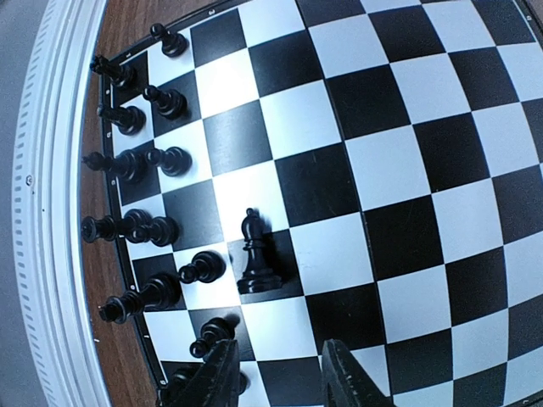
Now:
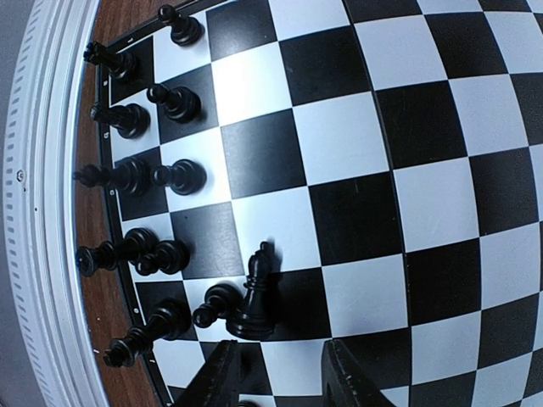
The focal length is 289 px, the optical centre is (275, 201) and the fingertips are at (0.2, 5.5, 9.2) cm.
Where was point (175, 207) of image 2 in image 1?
[166, 188]
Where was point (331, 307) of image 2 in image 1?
[300, 265]
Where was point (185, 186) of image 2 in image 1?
[174, 168]
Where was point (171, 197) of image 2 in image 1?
[163, 179]
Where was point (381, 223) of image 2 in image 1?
[338, 186]
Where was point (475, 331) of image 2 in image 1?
[442, 285]
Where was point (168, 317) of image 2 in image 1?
[160, 286]
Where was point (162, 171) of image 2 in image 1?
[154, 153]
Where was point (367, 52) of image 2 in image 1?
[319, 49]
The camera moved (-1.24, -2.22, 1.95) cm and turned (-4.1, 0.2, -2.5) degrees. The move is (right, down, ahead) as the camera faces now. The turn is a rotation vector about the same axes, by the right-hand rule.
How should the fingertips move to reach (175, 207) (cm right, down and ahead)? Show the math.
Match in image 1: (166, 188)
Lens distortion: small
Corrected for the turn = (166, 188) rotated by (4.1, -0.2, 2.5) degrees = (165, 162)
Disparity in y = 162 - 207 = -45 px
Pixels from centre = 162 - 201 = -39 px
Depth = (focal length * move down - pixels from centre * move ahead) / disparity = (289 * (-2.22) - (-39) * 1.95) / (-45) = (-641.58 - (-76.05)) / (-45) = -565.53 / (-45) = 12.6 cm
Right of the camera ~ -4.6 cm
Down from the camera ~ 0.3 cm
Offset = (right, down, depth) - fingertips = (-4.6, 0.3, 12.6) - (0.2, 5.5, 9.2) = (-4.8, -5.2, 3.4) cm
Would the fingertips close on that exact spot? no
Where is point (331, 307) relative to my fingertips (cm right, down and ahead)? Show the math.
Match in image 1: (300, 265)
Lens distortion: too large to triangulate
Depth by eye ~ 10.8 cm
Right of the camera ~ 2.2 cm
Down from the camera ~ 4.2 cm
Offset = (right, down, depth) - fingertips = (2.2, 4.2, 10.8) - (0.2, 5.5, 9.2) = (2.0, -1.3, 1.6) cm
Would the fingertips close on that exact spot? no
